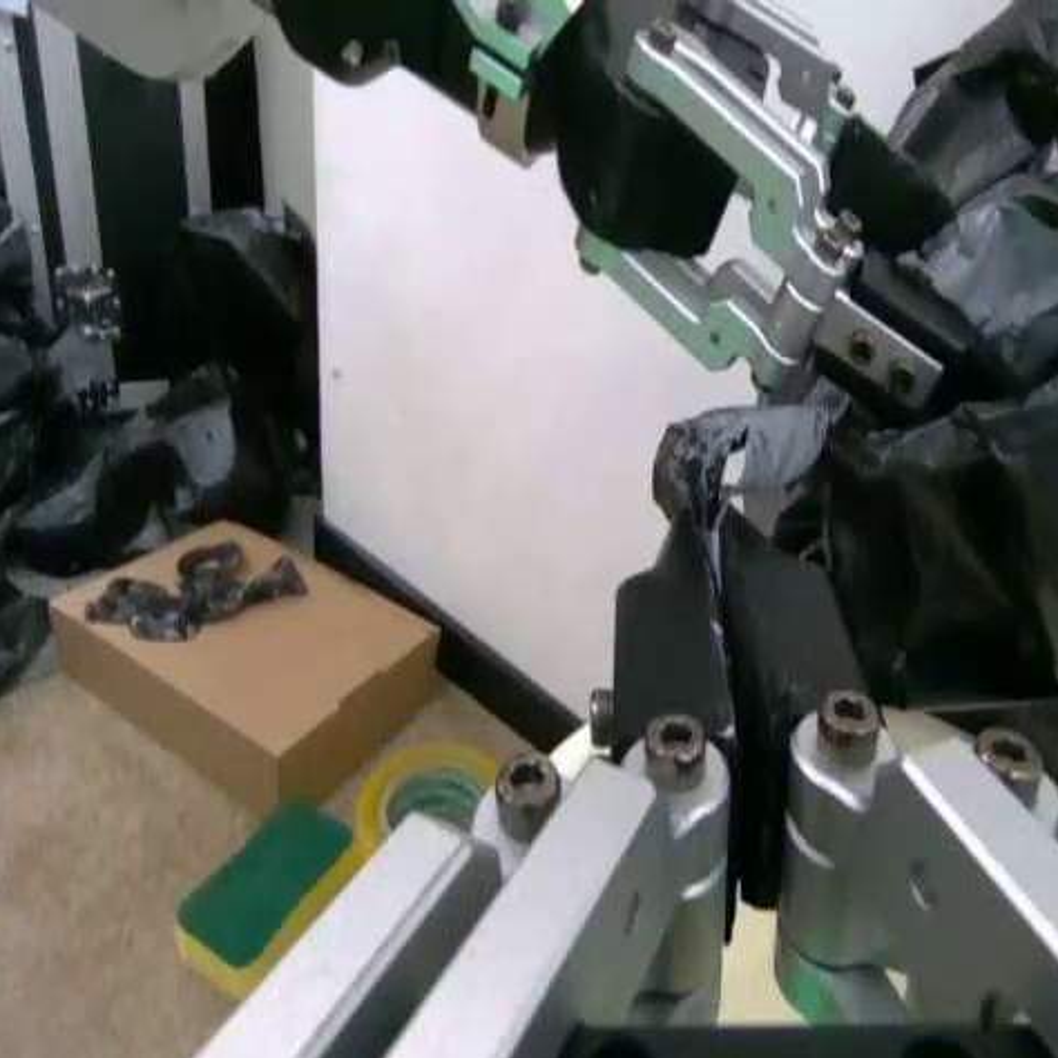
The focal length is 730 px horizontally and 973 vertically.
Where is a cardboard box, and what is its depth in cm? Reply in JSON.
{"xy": [293, 690], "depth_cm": 61.4}
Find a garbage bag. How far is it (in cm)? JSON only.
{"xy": [195, 458], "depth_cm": 80.3}
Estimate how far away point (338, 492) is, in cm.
83.9
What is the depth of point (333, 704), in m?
0.609
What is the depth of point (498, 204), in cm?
59.9
